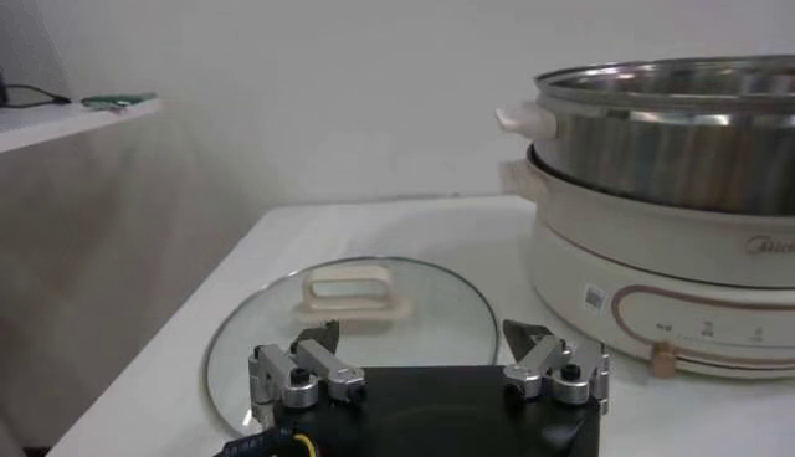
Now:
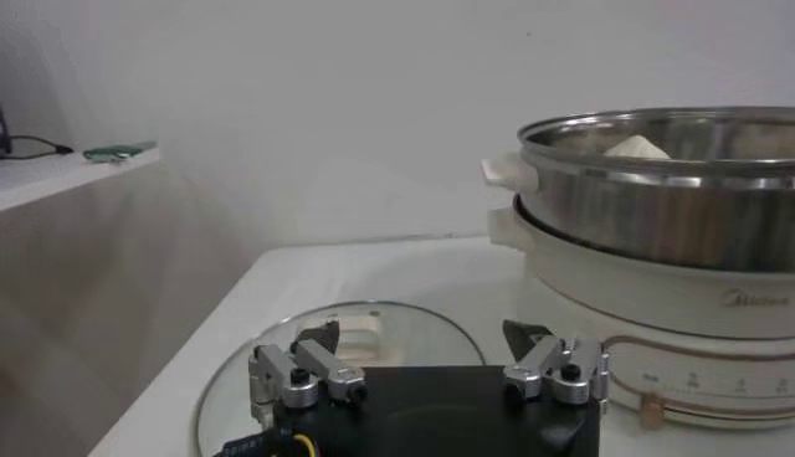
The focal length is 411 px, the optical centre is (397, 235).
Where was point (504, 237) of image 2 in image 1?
[516, 187]
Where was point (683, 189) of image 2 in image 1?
[712, 127]
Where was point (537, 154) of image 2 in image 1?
[555, 98]
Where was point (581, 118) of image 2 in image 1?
[601, 68]
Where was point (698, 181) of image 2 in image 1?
[728, 119]
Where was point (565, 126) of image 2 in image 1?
[584, 76]
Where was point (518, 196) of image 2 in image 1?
[533, 148]
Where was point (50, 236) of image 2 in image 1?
[53, 192]
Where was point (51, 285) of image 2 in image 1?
[56, 241]
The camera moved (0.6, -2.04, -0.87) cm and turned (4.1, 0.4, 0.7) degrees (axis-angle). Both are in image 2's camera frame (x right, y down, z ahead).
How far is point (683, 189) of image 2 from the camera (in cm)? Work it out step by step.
Same point in image 1: (712, 127)
Lens distortion: small
Corrected for the turn = (712, 127) rotated by (-4.1, -0.4, -0.7) degrees = (701, 155)
Shift in y = 155 - 189 = -34 px
Pixels from centre = 155 - 235 = -80 px
Depth = (focal length · move down - pixels from centre · move ahead) / shift = (411 · (-2.04) - (-80) · (-0.87)) / (-34) = (-838.44 - 69.6) / (-34) = -908.04 / (-34) = 26.7 cm
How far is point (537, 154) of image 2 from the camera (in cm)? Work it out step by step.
Same point in image 1: (555, 98)
Lens distortion: small
Corrected for the turn = (555, 98) rotated by (-4.1, -0.4, -0.7) degrees = (547, 128)
Shift in y = 128 - 154 = -26 px
Pixels from centre = 128 - 235 = -107 px
Depth = (focal length · move down - pixels from centre · move ahead) / shift = (411 · (-2.04) - (-107) · (-0.87)) / (-26) = (-838.44 - 93.09) / (-26) = -931.53 / (-26) = 35.8 cm
